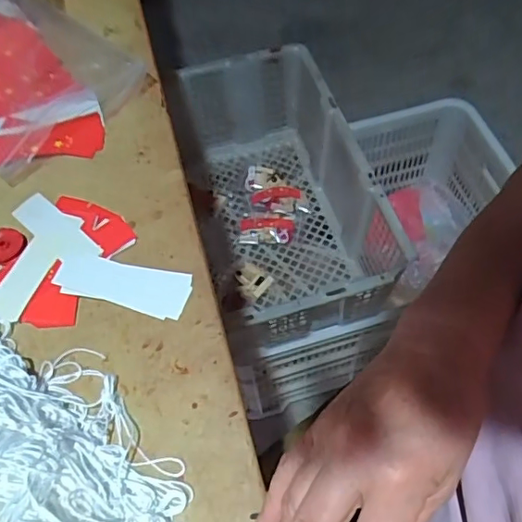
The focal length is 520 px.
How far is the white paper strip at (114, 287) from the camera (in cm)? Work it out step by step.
Opposite edges: (55, 274), (188, 299)
Real size ≈ 9.5 cm
Size in the image = √((188 − 55)² + (299 − 274)²) = 135 px
Distance = focal length × real size ÷ size in the image = 520 × 9.5 ÷ 135 = 36.6 cm
